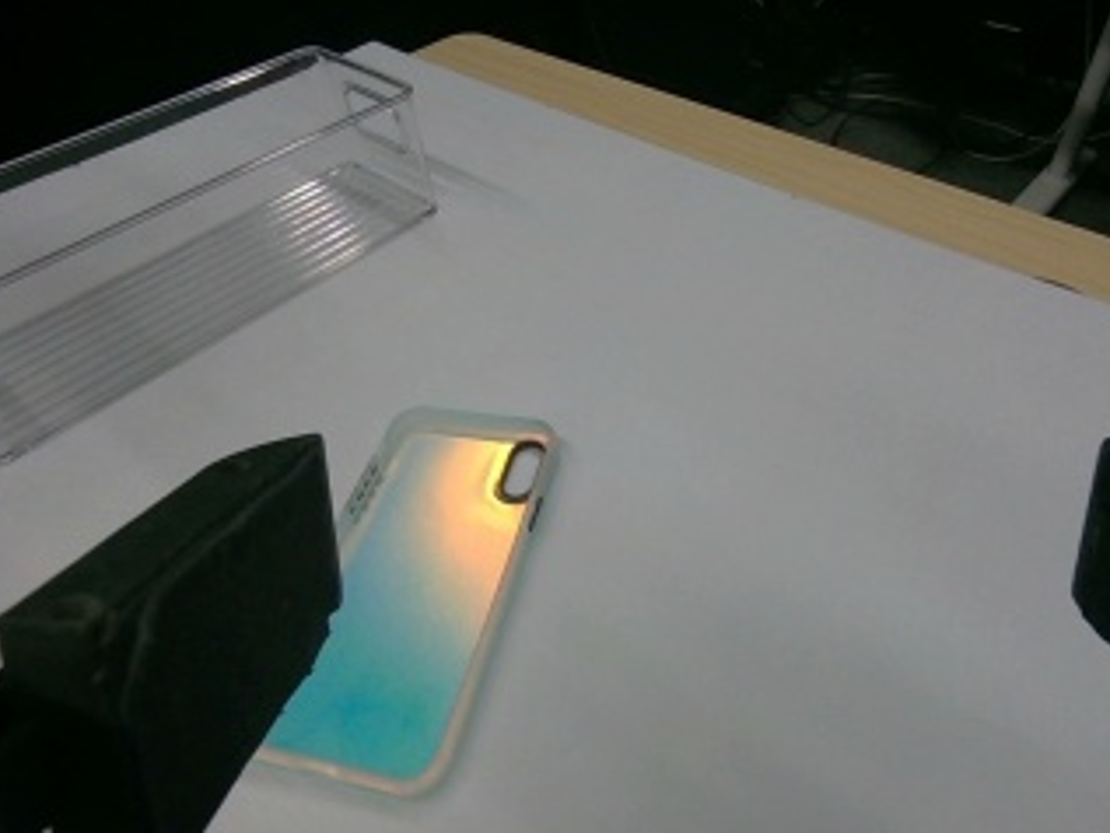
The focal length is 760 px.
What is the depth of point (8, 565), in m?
0.29
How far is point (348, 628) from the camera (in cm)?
26.6
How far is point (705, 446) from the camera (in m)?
0.32
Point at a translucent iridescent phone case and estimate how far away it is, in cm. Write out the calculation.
Position in the image: (439, 516)
Opposite edges: (348, 783), (473, 415)
Apparent size = √((473 - 348)² + (783 - 415)²) = 389 px
Physical size ≈ 15.0 cm
Depth = focal length × physical size / apparent size = 760 × 15.0 / 389 = 29.3 cm
